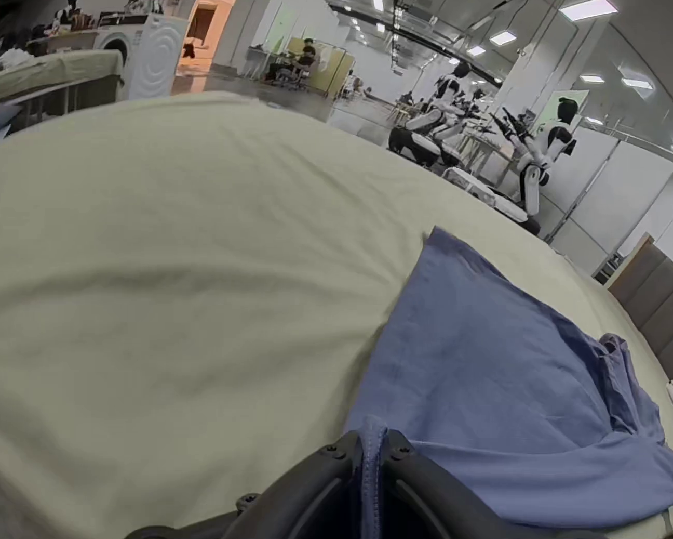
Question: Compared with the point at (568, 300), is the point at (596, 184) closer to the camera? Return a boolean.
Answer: false

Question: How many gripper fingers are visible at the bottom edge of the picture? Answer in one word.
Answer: Two

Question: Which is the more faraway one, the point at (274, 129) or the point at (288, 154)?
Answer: The point at (274, 129) lies farther out.

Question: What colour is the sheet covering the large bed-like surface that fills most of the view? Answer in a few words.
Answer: Pale yellowish green

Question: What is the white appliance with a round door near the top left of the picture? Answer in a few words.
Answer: A washing machine

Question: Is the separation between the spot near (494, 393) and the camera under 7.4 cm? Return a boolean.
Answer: false

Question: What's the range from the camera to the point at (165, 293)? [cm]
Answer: Approximately 19.3 cm.

